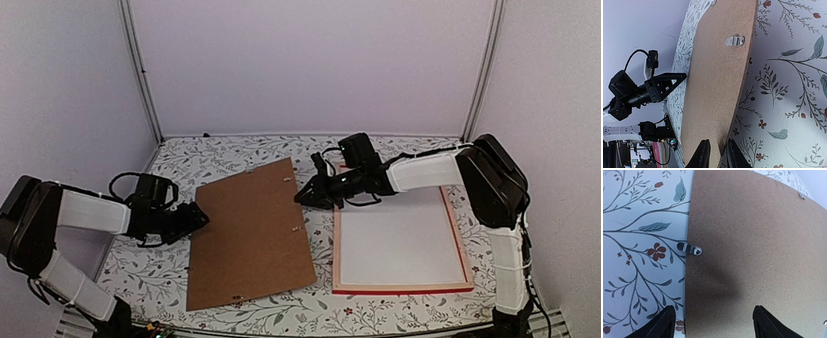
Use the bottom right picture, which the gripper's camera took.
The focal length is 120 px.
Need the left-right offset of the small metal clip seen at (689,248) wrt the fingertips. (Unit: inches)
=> 0.9 inches to the left to line up with the small metal clip seen at (689,248).
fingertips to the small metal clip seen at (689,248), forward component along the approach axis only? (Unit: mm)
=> Around 34 millimetres forward.
